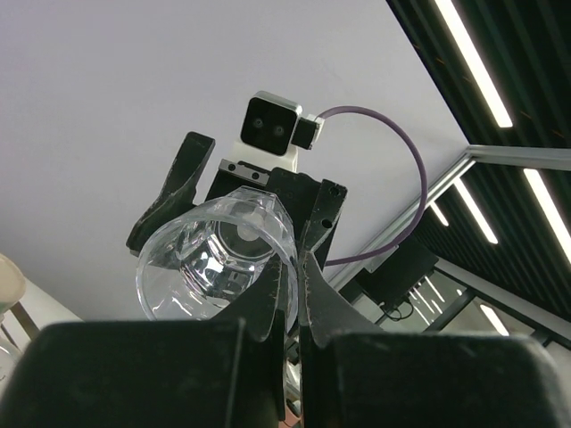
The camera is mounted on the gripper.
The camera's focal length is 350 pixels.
Query: Find which of pixel [494, 44] and pixel [455, 126] lies farther from the camera.
Result: pixel [494, 44]
Query: Which one is more in the foreground, pixel [177, 193] or pixel [546, 58]?
Result: pixel [177, 193]
Query: Compute the norm of the vector from pixel [494, 44] to pixel [455, 126]. Use cm.
Result: 169
Query: How far away does pixel [96, 167] sit from the point where this was shot? Use cm.
Result: 69
Query: Tell me if pixel [550, 206] is nearer to the camera than 100 cm.
Result: nope
Query: Where along the depth axis is pixel [144, 120], counting from the camera? Use cm.
Result: 70
